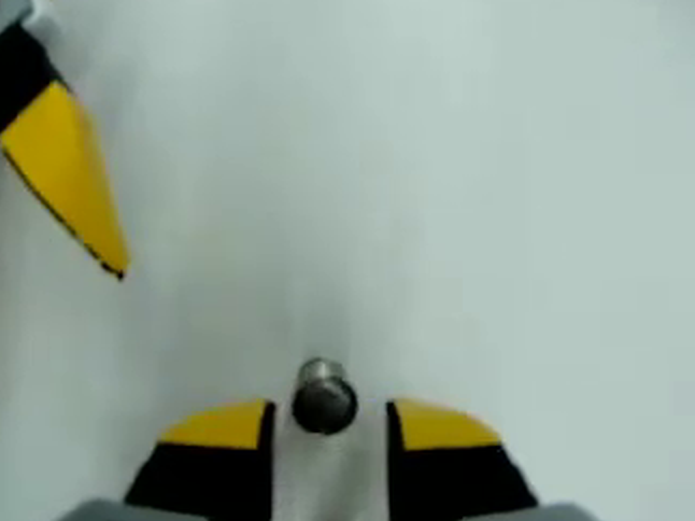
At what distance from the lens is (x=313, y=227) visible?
163 millimetres

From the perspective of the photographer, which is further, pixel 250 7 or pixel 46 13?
pixel 250 7

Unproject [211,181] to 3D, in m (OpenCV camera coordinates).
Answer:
(-0.051, -0.029, 0.163)

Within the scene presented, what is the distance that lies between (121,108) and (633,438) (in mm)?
260

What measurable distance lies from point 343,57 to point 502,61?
7.3cm

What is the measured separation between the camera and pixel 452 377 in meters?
0.158

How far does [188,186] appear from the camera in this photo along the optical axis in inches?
6.38

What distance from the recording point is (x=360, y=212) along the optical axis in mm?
165

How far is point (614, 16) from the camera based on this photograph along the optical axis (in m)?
0.195

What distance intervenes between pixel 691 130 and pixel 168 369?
0.273 meters

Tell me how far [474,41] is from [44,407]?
0.241 metres

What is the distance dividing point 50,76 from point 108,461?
0.443 feet

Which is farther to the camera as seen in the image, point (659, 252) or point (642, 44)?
point (642, 44)

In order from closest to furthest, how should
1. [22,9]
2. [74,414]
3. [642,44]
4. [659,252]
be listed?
1. [22,9]
2. [74,414]
3. [659,252]
4. [642,44]

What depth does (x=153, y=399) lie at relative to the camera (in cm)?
14.8

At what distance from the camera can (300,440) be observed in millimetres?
151

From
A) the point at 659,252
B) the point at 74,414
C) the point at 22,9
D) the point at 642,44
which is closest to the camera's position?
the point at 22,9

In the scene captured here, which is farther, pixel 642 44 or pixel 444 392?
pixel 642 44

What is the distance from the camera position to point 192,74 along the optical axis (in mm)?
169

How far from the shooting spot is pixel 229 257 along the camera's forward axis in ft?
0.522

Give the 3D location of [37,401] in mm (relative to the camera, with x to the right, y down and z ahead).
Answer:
(-120, 61, 143)

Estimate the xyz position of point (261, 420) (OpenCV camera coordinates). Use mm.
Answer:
(-20, 39, 104)

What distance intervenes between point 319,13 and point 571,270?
15.4cm
